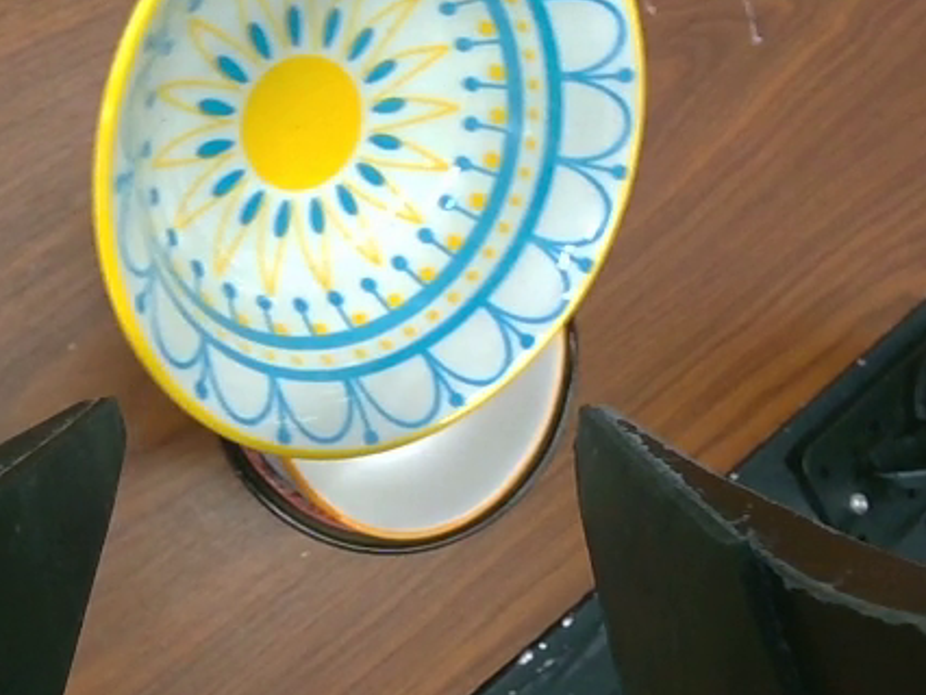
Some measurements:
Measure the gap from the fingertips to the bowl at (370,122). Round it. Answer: 0.08 metres
